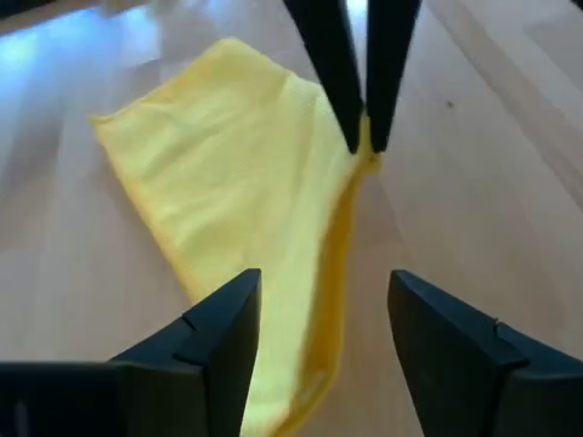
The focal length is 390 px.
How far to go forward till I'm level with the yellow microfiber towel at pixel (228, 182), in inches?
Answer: 6.3
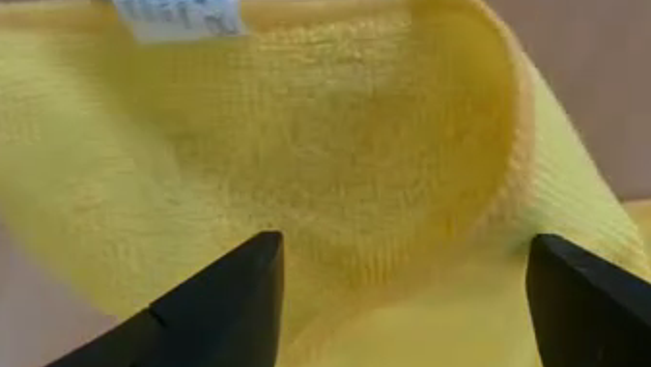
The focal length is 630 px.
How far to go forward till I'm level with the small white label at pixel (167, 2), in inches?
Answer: 0.7
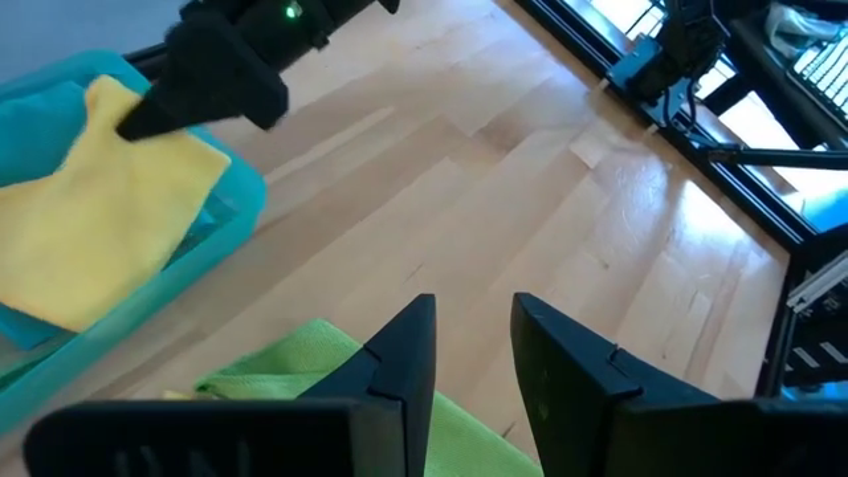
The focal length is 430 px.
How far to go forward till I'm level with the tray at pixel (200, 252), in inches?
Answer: 7.8
